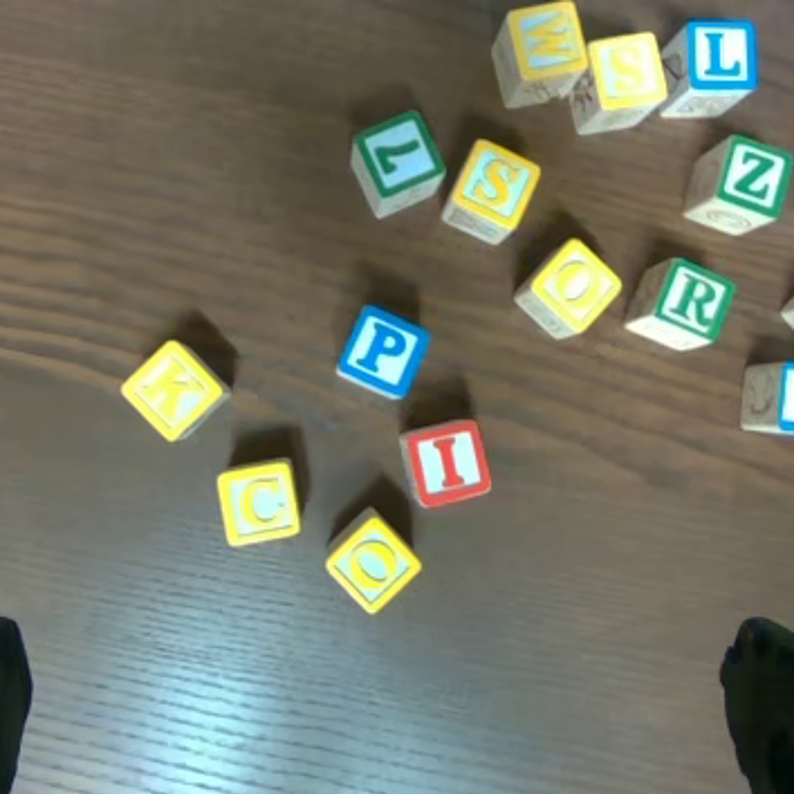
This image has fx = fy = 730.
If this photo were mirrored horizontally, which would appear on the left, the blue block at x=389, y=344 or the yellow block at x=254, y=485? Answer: The blue block
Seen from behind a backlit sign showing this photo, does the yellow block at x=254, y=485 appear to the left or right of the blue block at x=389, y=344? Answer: Right
